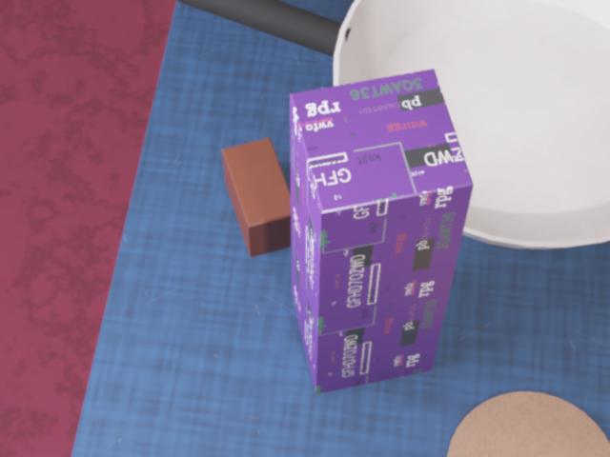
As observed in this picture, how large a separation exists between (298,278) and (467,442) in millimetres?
128

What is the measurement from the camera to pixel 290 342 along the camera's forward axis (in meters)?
0.720

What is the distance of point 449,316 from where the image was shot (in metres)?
0.729

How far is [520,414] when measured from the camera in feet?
2.278

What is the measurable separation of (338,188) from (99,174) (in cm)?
132.7

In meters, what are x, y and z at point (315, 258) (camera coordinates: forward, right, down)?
(0.582, 0.005, 0.014)

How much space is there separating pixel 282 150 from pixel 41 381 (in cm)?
97.3

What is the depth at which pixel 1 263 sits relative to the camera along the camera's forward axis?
175.3cm

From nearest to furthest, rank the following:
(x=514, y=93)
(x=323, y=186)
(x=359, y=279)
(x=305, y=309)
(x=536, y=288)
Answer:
(x=323, y=186), (x=359, y=279), (x=305, y=309), (x=536, y=288), (x=514, y=93)

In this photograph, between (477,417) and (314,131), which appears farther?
(477,417)

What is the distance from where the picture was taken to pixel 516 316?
0.729m

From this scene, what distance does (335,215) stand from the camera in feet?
1.760

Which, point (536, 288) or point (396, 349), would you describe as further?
point (536, 288)

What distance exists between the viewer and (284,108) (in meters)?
0.802

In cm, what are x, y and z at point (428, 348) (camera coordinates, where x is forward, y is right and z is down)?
(68.3, 6.7, 6.5)

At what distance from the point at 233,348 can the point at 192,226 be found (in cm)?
8.5

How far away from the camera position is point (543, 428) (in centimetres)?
69.0
